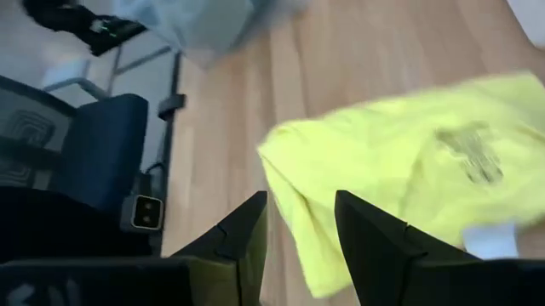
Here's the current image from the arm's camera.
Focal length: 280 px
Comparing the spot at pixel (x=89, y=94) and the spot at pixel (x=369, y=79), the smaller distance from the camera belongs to the spot at pixel (x=369, y=79).
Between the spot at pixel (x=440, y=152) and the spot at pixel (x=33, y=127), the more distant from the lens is the spot at pixel (x=33, y=127).
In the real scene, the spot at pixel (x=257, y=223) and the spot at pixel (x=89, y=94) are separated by one hundred thirty-eight centimetres, point to point.
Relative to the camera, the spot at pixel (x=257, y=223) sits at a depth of eight centimetres.
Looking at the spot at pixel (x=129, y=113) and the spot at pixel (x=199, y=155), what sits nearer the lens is the spot at pixel (x=199, y=155).
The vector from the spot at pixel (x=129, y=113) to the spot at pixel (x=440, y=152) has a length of one hundred thirteen centimetres.
